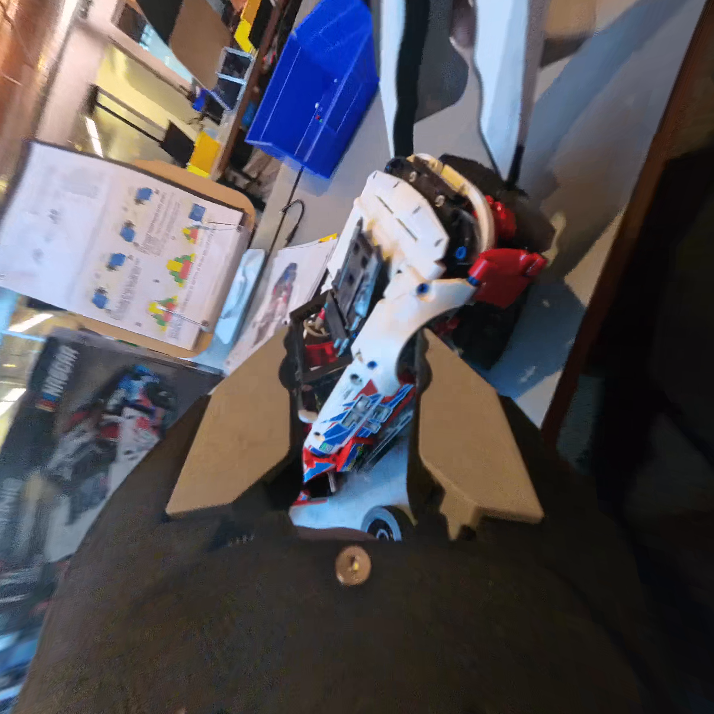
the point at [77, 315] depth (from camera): 21.2 inches.
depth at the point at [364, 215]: 7.4 inches.
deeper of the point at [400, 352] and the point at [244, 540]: The point at [400, 352].
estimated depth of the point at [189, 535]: 2.3 inches.
